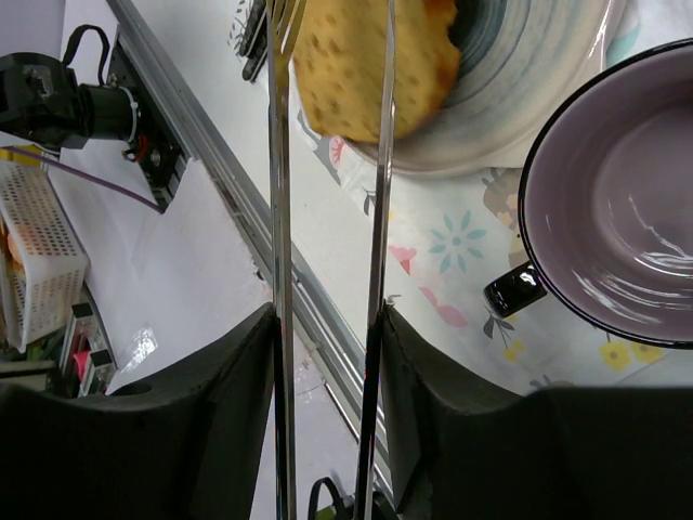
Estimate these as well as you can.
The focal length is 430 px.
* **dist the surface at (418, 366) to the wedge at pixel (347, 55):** 18.1 centimetres
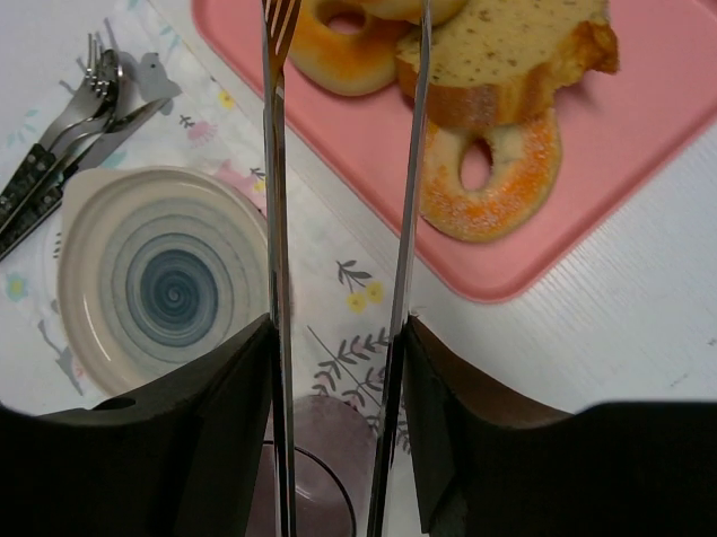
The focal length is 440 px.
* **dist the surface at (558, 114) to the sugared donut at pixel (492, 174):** 6.4 centimetres
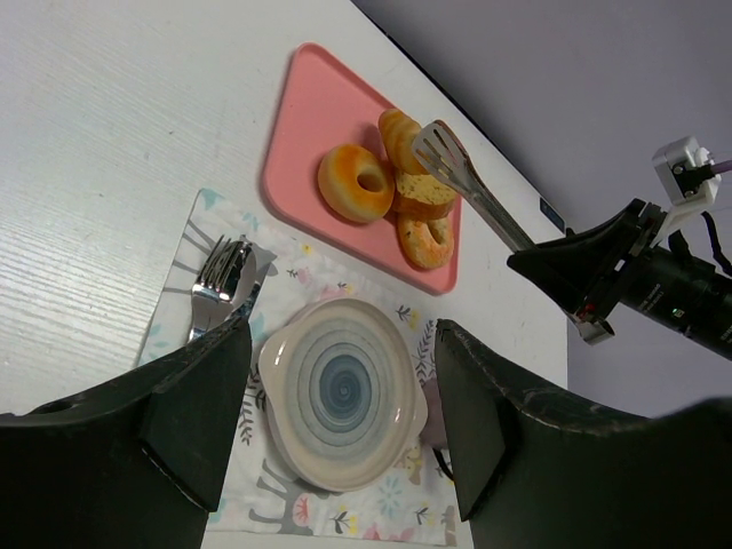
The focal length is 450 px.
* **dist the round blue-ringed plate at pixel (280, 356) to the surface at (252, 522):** 13.8 centimetres
